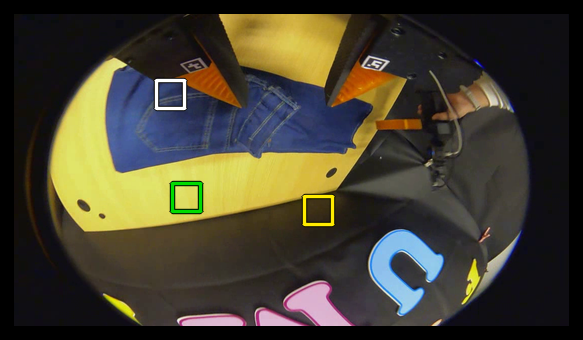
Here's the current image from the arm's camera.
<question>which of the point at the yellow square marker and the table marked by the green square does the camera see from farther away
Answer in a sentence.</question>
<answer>The point at the yellow square marker sits farther back.</answer>
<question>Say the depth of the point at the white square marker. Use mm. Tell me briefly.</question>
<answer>Around 158 mm.</answer>
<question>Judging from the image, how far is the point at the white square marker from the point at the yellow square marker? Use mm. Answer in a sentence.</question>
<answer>That's roughly 516 mm.</answer>
